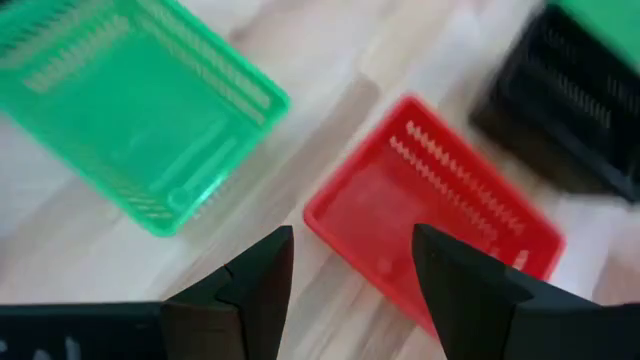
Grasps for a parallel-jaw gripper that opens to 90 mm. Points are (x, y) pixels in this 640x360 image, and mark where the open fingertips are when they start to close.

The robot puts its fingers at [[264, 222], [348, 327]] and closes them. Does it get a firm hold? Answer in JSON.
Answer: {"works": false, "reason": "slips"}

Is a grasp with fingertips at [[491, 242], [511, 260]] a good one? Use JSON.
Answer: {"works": false, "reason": "too_narrow"}

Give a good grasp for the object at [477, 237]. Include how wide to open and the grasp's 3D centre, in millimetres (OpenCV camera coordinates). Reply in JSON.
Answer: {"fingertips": [[343, 152], [417, 232]], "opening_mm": 90, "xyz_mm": [47, 7, 268]}

